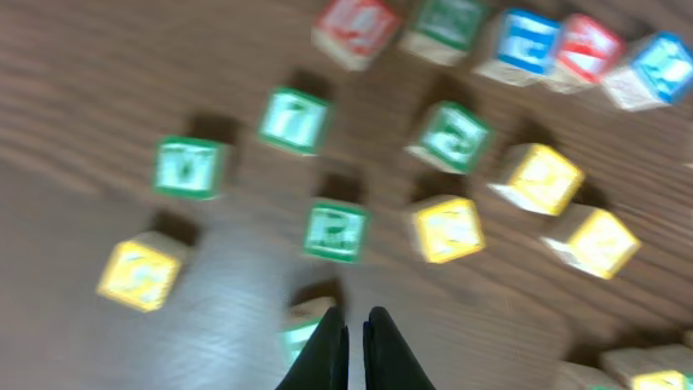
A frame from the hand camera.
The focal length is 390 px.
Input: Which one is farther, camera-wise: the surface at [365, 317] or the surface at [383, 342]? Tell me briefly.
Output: That would be the surface at [365, 317].
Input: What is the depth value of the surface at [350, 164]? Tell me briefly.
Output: Close to 23.9 centimeters.
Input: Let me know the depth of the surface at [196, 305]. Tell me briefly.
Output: 24.0 centimeters.
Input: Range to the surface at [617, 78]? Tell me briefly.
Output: Approximately 23.0 centimeters.
